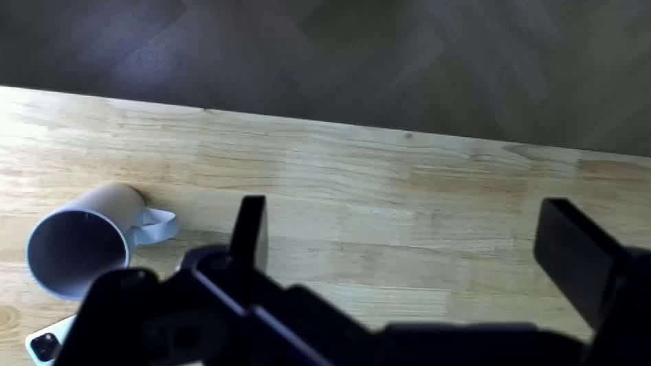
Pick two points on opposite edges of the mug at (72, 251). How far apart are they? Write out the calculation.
Physical span ≈ 12.7 cm
Edges: (33, 278), (145, 202)
Span in the image = √((145 − 33)² + (278 − 202)²) = 135 px
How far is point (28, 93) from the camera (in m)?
0.526
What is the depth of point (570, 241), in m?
0.141
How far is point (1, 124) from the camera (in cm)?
52.8
